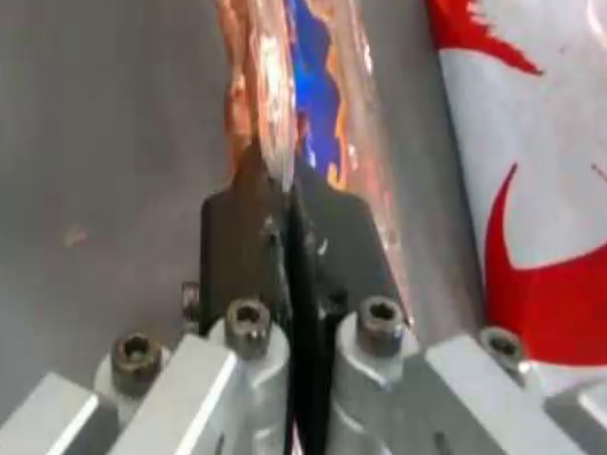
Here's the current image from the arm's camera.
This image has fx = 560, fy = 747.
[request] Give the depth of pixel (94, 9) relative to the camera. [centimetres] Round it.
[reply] Around 16 cm.
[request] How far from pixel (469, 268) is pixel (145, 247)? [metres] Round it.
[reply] Around 0.28 m.
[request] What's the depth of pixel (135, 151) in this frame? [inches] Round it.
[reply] Around 6 in.
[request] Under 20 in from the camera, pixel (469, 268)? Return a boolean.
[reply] True
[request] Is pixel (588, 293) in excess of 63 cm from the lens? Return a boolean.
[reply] False
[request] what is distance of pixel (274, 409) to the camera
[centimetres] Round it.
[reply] Around 9 cm.
